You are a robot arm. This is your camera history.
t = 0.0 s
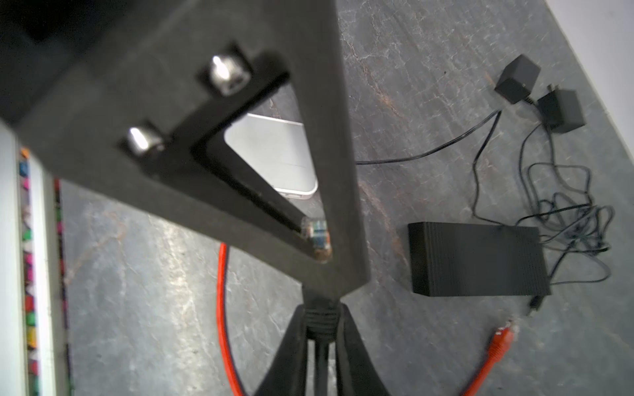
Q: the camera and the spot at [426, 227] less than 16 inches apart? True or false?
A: True
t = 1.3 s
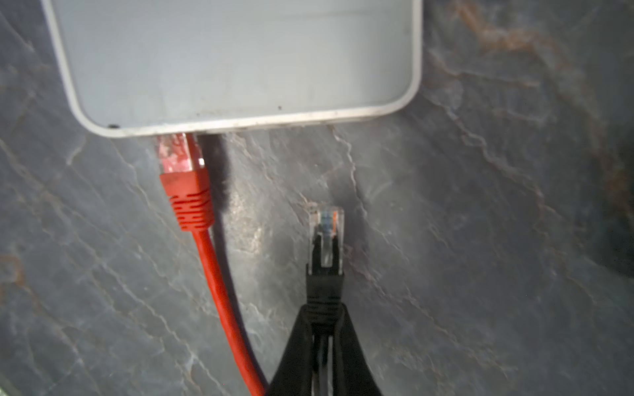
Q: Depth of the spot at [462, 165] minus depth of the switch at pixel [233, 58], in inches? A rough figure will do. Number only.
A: 1
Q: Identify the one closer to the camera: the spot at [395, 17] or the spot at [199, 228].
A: spot at [395, 17]
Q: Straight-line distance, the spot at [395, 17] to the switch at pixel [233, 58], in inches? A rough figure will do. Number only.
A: 2
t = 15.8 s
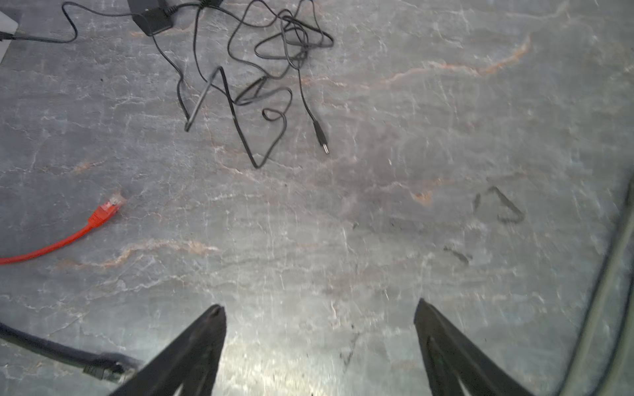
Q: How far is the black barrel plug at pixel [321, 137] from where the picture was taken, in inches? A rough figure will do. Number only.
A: 10
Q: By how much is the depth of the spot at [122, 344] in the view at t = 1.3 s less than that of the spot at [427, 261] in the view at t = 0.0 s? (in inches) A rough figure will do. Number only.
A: 4
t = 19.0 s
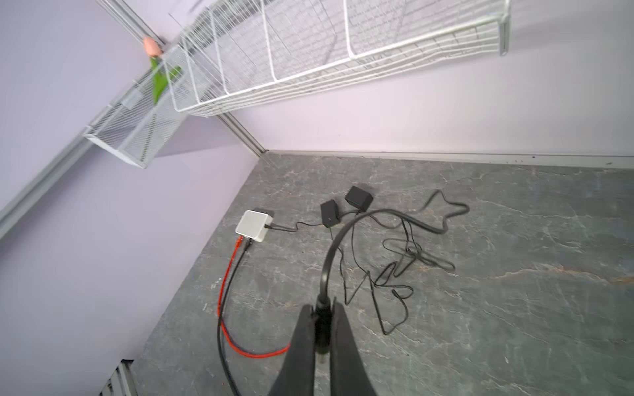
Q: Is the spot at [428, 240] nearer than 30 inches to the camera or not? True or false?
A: True
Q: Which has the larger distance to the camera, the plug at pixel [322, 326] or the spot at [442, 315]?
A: spot at [442, 315]
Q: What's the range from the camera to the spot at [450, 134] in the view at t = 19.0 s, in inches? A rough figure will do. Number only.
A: 17
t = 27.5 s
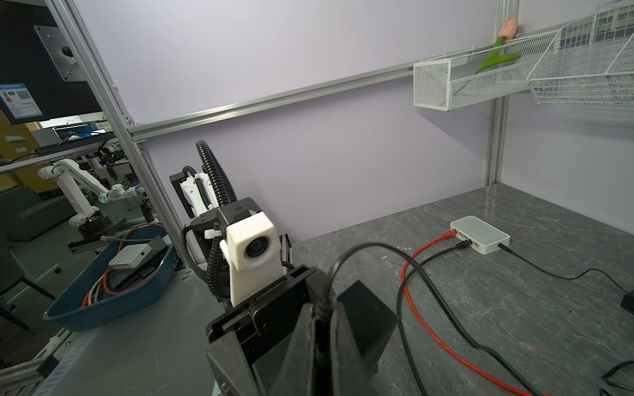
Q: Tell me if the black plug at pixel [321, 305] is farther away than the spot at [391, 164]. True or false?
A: False
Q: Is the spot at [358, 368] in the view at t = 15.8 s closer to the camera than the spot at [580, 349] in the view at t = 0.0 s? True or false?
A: True
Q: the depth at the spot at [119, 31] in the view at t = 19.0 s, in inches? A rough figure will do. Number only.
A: 22
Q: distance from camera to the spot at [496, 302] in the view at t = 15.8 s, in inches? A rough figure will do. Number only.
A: 8
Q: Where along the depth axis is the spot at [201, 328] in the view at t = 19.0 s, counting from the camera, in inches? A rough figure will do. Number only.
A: 22
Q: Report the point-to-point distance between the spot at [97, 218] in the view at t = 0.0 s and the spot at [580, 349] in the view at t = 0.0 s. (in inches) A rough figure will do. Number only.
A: 20
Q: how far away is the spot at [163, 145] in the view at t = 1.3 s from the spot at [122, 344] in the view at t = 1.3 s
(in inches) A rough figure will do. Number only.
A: 4
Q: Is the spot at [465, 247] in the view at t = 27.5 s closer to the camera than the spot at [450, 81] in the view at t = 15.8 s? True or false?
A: False
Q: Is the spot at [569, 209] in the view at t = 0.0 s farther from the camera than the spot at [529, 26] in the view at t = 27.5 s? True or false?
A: False
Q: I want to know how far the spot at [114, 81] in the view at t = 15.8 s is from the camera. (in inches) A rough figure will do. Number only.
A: 11
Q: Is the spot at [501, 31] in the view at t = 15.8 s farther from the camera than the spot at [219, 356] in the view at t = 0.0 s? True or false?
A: True
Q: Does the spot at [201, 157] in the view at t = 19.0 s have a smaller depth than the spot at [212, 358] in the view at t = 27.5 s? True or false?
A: False
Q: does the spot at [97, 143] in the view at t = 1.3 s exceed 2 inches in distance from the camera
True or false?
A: True
